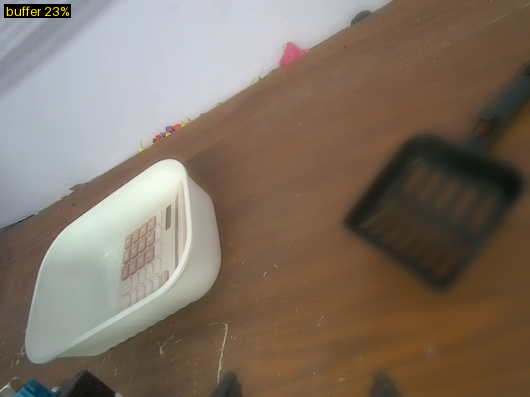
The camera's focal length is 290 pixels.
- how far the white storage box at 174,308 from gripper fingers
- 10.3 inches
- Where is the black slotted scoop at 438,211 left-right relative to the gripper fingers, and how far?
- right 4.6 inches
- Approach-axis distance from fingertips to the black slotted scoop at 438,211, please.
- 6.6 inches
